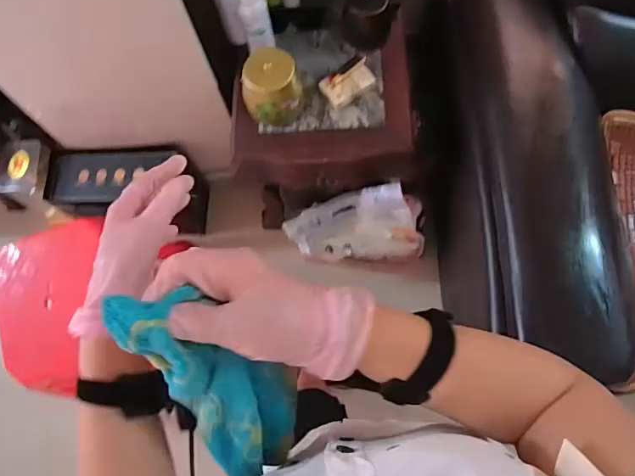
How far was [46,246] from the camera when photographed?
95.0 cm

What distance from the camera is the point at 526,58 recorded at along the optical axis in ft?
2.607

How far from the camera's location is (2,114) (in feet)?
3.784

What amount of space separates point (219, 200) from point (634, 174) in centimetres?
100.0

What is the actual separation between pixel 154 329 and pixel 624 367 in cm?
73.7

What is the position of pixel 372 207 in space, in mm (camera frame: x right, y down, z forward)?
(114, -63, 1090)

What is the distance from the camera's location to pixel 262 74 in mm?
824

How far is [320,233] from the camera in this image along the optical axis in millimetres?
1113

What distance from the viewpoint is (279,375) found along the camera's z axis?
376 mm

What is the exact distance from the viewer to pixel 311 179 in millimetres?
969

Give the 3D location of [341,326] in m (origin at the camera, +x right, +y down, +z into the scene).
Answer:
(0.014, 0.056, 0.329)

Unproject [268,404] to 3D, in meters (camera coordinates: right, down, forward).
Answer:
(-0.037, 0.124, 0.376)

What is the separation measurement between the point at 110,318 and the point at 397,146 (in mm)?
712

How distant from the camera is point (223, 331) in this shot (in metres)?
0.311

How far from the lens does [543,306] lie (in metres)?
0.700

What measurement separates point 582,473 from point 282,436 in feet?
0.799

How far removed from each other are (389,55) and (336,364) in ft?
2.515
